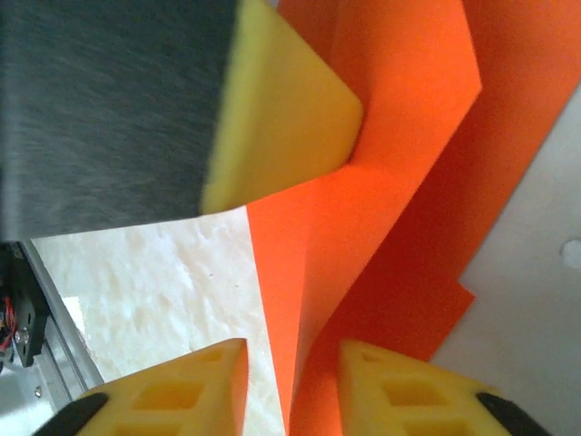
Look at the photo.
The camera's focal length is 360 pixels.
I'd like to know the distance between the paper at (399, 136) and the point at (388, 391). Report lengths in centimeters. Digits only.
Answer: 5.4
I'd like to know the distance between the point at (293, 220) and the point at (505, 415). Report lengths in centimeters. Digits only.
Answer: 7.8
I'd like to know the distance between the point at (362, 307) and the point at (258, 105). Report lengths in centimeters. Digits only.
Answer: 6.2
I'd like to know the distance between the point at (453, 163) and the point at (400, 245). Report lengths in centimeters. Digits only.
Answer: 2.4
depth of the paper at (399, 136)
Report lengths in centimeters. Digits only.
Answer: 7.9
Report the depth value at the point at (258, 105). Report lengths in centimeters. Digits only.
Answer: 5.6
